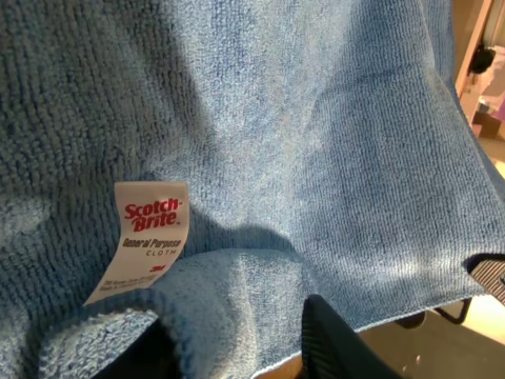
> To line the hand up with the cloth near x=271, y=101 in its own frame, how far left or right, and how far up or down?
1.1 centimetres to the right / 4.2 centimetres up.
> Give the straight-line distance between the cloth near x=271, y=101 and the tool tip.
8.8 centimetres.
